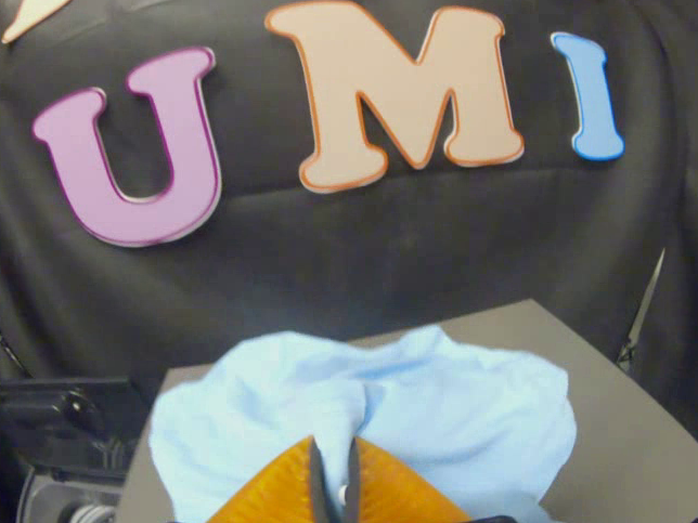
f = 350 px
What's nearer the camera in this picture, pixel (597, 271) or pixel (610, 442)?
pixel (610, 442)
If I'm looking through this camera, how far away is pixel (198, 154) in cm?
40.5
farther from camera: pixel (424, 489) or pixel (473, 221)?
pixel (473, 221)
